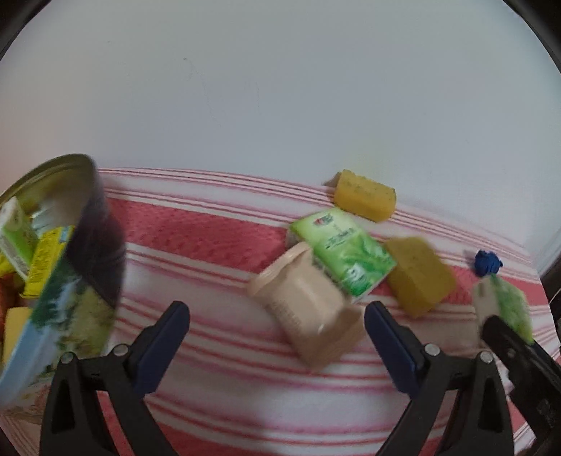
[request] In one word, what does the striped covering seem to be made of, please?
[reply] Fabric
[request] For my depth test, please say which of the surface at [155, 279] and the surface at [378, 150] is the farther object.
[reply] The surface at [378, 150].
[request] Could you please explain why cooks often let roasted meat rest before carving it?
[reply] Resting helps the meat keep more of its juices when it is cut.
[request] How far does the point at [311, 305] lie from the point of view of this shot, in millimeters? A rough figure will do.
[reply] About 120 millimeters.
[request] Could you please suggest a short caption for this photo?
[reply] Small objects on striped cloth
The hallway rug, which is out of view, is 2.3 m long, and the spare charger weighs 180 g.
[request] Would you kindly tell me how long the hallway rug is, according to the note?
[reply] 2.3 m
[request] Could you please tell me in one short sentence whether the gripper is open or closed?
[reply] The gripper is open.
